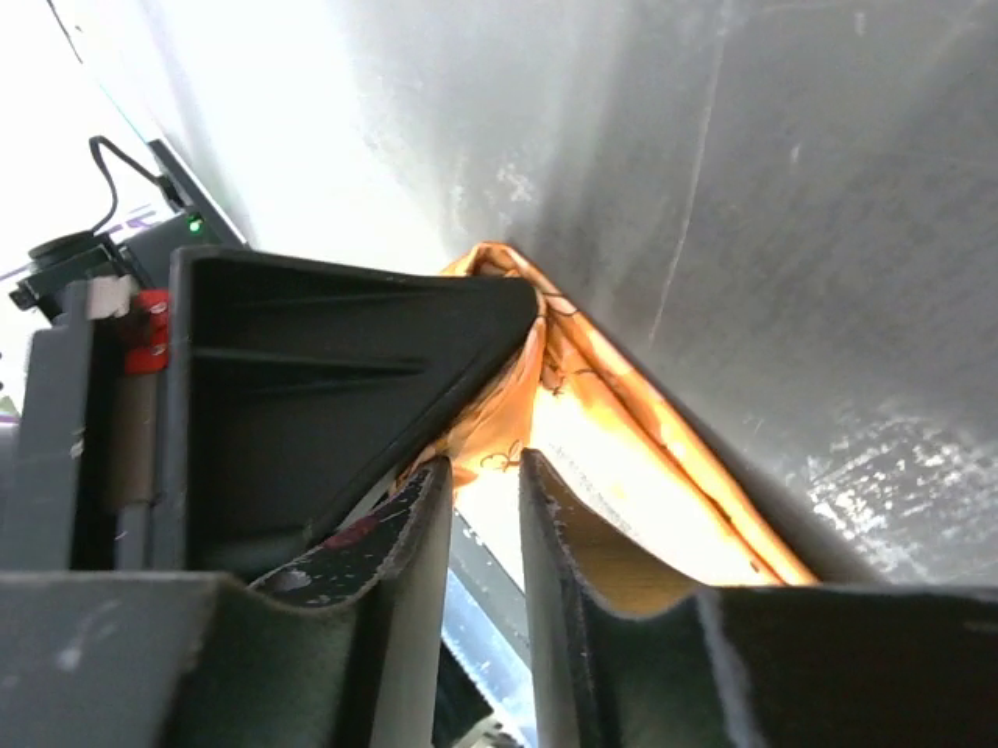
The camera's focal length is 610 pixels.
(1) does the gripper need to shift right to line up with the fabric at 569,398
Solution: Yes
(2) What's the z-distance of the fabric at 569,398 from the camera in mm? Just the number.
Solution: 167
